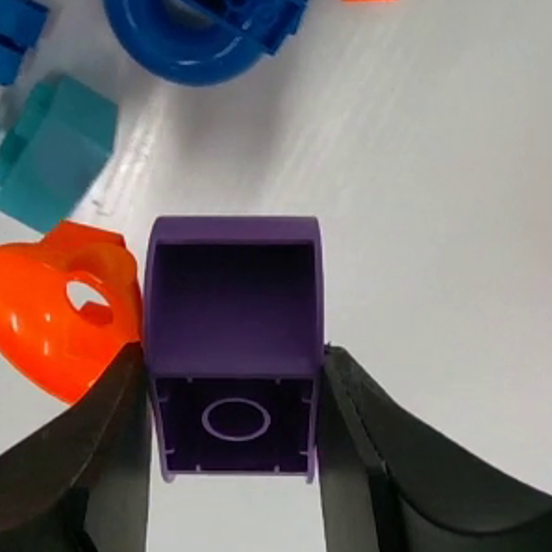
<question>If this shot were printed on clear film and looked at from the back, would the small cyan block located at <52, 150> appear on the left or right of the purple plastic brick located at <234, 289>?</question>
<answer>Right</answer>
<question>If I drag the small cyan block located at <52, 150> straight toward the purple plastic brick located at <234, 289>, which way does it move in the image, left or right?</question>
<answer>Right</answer>
